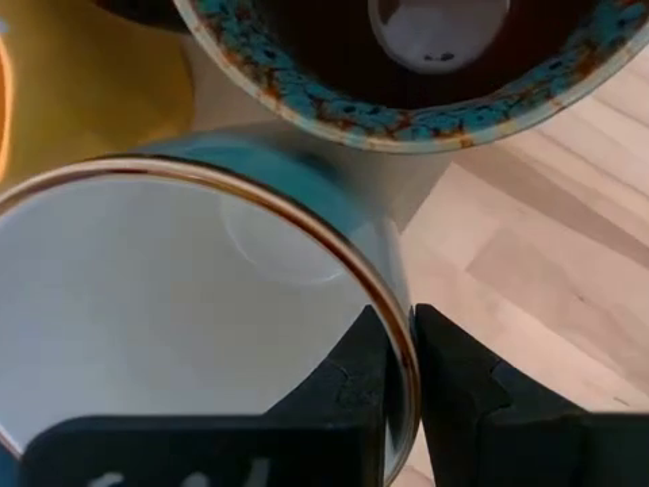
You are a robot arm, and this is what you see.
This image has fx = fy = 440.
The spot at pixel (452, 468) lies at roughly 3 in from the camera.
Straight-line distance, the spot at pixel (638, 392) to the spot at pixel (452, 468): 14 in.
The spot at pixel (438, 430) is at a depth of 3 in.
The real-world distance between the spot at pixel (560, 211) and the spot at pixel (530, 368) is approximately 5 in.
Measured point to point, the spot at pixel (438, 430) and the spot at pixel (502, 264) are 11 in apart.
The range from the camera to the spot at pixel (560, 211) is 12 in.
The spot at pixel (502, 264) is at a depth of 13 in.
